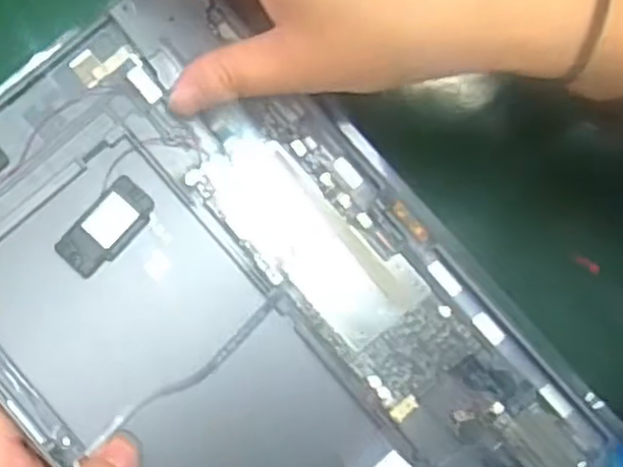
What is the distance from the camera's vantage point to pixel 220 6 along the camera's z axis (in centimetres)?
30.2

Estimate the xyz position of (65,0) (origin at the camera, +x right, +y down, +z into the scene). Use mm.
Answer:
(-111, -105, 328)

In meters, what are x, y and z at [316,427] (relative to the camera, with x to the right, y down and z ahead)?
(0.001, 0.075, 0.285)

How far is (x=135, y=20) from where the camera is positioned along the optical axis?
11.47 inches

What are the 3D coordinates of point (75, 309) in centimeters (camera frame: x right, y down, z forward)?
(-9.0, 2.9, 27.2)

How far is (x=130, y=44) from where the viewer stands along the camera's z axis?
0.292m

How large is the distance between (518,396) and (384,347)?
0.178 feet

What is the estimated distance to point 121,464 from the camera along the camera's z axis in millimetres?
253

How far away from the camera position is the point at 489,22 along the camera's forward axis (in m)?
0.244

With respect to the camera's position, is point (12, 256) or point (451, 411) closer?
point (12, 256)

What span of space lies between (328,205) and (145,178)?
72mm

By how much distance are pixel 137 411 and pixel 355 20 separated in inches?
6.06

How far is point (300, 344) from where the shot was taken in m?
0.287

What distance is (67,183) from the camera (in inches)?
10.97

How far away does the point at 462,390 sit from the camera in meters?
0.298

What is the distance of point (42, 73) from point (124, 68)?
0.108ft

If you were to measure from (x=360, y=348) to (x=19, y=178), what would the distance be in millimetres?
148

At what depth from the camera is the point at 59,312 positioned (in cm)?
27.0

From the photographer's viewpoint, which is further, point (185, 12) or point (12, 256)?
point (185, 12)
